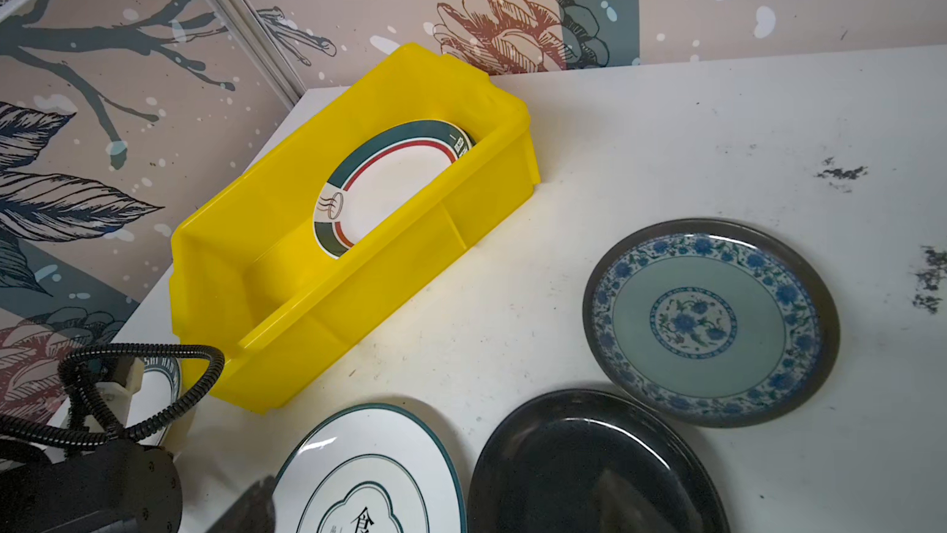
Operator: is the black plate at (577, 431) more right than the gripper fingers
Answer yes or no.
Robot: Yes
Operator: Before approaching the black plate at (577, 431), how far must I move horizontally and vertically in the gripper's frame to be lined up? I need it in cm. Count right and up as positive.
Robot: (9.5, -13.6)
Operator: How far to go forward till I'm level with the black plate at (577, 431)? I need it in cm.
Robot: 14.6
